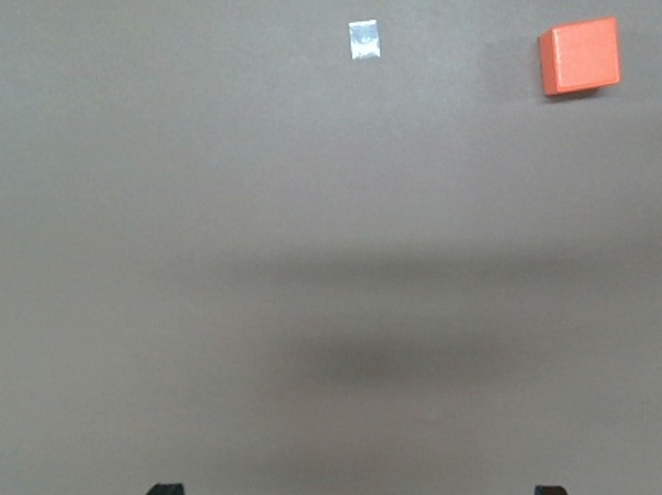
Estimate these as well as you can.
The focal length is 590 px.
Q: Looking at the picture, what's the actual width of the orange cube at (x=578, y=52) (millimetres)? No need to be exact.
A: I'd estimate 59 millimetres.
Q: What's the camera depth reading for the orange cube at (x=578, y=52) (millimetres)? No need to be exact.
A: That's 459 millimetres.
